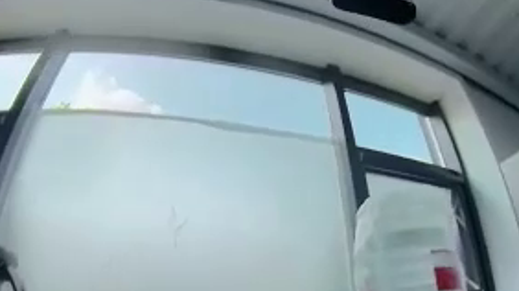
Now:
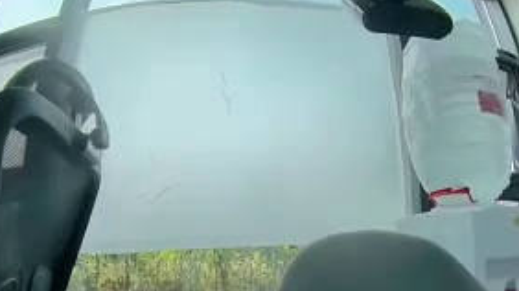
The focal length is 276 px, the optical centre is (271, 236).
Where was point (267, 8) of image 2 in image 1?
[224, 129]
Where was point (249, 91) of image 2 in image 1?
[198, 220]
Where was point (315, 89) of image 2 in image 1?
[267, 220]
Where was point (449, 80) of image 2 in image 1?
[406, 256]
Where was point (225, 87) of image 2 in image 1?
[174, 214]
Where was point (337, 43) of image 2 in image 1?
[292, 175]
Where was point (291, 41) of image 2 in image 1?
[245, 167]
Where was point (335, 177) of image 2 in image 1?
out of view
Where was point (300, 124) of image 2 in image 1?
[250, 258]
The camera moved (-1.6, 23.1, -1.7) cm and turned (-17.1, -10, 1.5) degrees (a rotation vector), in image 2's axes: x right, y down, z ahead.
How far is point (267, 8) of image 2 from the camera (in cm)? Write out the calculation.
In image 1: (224, 129)
Lens distortion: too large to triangulate
Depth by eye ≈ 112.1 cm
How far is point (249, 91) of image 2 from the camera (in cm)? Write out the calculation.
In image 1: (198, 220)
Lens distortion: too large to triangulate
Depth by eye ≈ 110.6 cm
